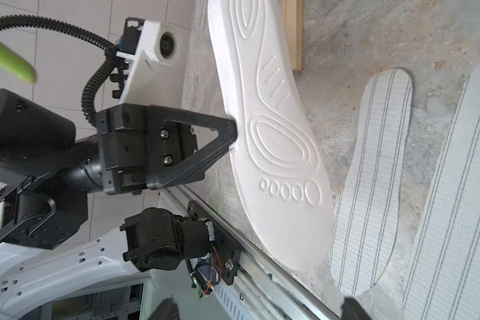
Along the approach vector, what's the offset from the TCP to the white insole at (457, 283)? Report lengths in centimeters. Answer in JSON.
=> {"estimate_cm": 10.2}
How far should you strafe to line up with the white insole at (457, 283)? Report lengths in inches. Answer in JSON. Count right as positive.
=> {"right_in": 6.5}
